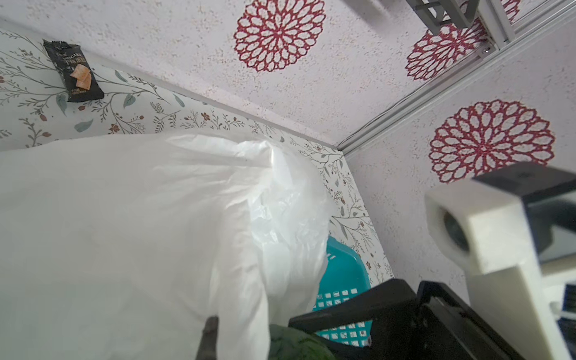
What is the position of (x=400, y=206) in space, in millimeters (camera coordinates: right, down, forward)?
(299, 69, 858)

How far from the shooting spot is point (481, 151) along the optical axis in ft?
2.50

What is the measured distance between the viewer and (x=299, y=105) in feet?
2.42

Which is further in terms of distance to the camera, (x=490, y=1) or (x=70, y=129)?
(x=490, y=1)

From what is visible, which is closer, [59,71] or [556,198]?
[556,198]

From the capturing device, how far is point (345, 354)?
0.18 m

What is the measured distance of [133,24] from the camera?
1.328 feet

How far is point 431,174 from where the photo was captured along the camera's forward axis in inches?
32.31

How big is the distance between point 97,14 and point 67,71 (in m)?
0.12

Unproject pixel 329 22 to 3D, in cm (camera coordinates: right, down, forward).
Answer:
(7.3, -28.4, 55.5)

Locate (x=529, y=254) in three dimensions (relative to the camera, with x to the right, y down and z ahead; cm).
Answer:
(8.4, 2.5, 12.1)

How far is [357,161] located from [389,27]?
416mm

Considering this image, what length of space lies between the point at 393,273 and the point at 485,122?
41.3 cm

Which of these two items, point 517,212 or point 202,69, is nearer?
point 517,212

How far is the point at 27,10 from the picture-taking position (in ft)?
1.06

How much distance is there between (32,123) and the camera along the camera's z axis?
0.914 ft

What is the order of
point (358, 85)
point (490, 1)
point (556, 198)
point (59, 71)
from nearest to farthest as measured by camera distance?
point (556, 198) → point (59, 71) → point (490, 1) → point (358, 85)

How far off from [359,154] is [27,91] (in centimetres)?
86.6

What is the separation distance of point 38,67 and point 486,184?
0.48 metres

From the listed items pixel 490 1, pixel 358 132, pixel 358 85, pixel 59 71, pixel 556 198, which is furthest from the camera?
pixel 358 132

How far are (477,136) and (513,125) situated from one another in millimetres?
62

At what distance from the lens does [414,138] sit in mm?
859

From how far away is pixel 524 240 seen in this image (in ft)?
0.40
